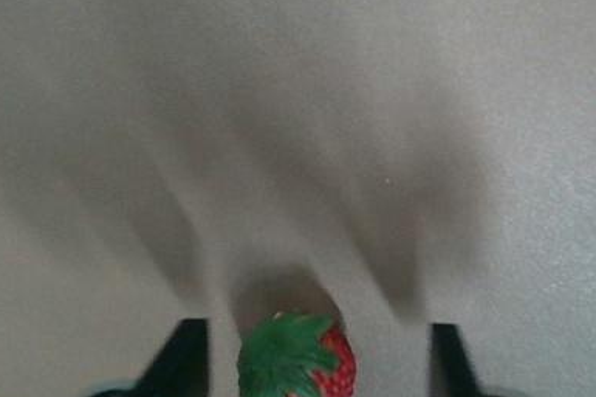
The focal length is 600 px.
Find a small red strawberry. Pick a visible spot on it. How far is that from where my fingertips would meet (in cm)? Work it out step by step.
Where the fingertips would meet: pixel (318, 373), depth ≈ 16.4 cm
Small red strawberry: pixel (294, 360), depth ≈ 15.6 cm
Forward = object depth - fingertip depth = 15.6 - 16.4 = -0.8 cm
Right of the fingertips ≈ -0.6 cm
Down from the fingertips ≈ -0.6 cm
Total distance = √(forward² + right² + down²) = √((-0.8)² + (-0.6)² + (-0.6)²) = 1.2 cm
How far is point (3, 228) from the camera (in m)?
0.18
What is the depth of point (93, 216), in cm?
17.5
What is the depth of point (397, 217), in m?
0.17
